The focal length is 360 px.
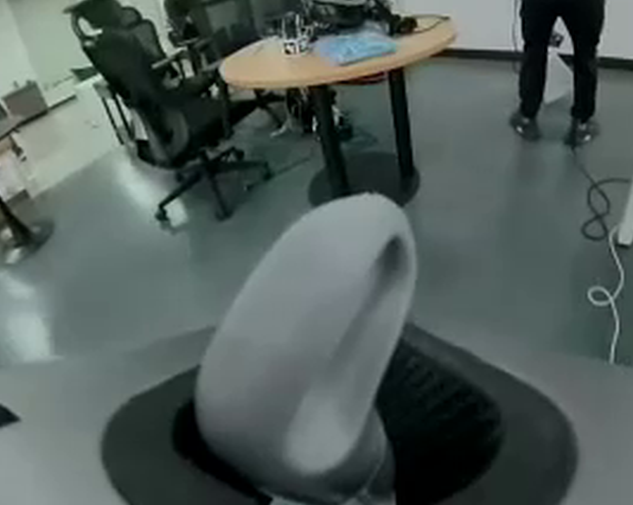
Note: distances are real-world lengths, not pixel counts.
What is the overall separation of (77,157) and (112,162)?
26.20 inches

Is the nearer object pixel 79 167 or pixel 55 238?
pixel 55 238

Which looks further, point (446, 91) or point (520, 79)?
point (446, 91)

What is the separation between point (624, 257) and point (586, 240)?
0.531 feet

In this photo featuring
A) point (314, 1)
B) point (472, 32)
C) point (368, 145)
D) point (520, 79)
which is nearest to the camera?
point (314, 1)

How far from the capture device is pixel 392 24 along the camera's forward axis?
112.7 cm

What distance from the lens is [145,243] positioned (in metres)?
1.909

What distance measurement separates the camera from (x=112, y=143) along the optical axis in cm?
322.2

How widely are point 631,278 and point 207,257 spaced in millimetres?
1758

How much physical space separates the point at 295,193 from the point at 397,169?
1.879ft

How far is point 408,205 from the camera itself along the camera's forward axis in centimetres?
167.2

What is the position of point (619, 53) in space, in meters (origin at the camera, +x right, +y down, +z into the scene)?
(2.475, -1.426, 2.005)

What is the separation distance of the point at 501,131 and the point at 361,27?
1244 mm

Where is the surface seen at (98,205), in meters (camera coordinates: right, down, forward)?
(-1.521, -0.252, 2.345)

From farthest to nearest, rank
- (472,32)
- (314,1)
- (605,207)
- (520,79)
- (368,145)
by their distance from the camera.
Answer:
(472,32) > (368,145) > (520,79) > (605,207) > (314,1)

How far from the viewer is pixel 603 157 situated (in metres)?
1.511

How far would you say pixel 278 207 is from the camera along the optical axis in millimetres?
1888

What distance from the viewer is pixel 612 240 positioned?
3.903ft

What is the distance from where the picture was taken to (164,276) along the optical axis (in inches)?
66.62

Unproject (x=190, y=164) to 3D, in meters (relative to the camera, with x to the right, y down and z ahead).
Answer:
(-0.821, -0.533, 2.237)

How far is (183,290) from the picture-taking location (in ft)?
5.250

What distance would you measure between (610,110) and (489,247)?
151.0 cm

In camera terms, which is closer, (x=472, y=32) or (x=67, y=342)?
(x=67, y=342)
